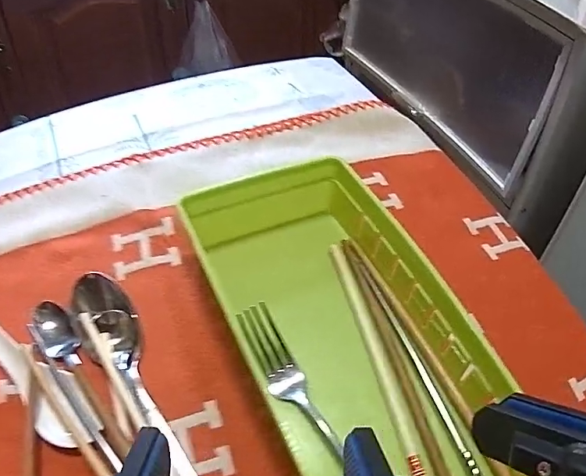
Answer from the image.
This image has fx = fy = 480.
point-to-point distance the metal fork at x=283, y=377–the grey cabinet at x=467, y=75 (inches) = 27.1
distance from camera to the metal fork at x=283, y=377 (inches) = 10.2
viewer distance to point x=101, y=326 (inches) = 10.5
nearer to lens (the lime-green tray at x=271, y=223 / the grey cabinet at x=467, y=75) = lime-green tray
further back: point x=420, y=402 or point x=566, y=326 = point x=566, y=326
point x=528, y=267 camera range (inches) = 13.1
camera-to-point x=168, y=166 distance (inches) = 15.3
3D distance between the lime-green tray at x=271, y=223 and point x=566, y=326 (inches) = 8.9
